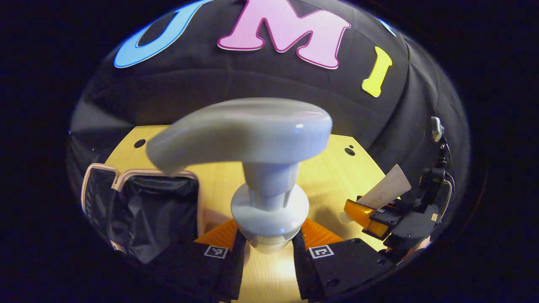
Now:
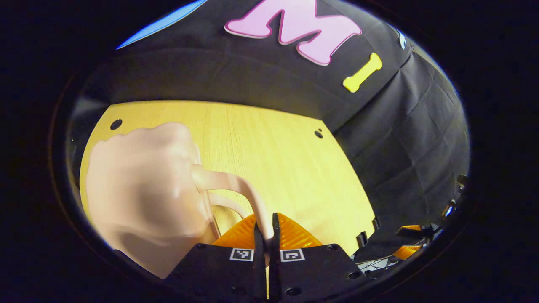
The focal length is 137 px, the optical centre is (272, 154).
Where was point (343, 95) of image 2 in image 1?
[367, 102]
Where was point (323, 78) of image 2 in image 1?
[339, 85]
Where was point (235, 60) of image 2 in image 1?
[242, 78]
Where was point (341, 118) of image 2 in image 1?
[373, 131]
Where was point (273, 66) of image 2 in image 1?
[280, 79]
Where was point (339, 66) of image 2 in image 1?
[350, 67]
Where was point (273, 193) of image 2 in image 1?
hidden
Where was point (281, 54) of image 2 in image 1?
[284, 63]
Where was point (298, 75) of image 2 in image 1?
[310, 85]
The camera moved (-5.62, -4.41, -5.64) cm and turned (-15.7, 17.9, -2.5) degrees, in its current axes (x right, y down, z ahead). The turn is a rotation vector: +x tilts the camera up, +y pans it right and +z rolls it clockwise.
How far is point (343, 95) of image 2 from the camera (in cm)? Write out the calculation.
Match in image 1: (367, 102)
Lens distortion: too large to triangulate
Estimated depth: about 47.3 cm
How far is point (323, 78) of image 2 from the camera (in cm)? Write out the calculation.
Match in image 1: (339, 85)
Lens distortion: too large to triangulate
Estimated depth: about 37.1 cm
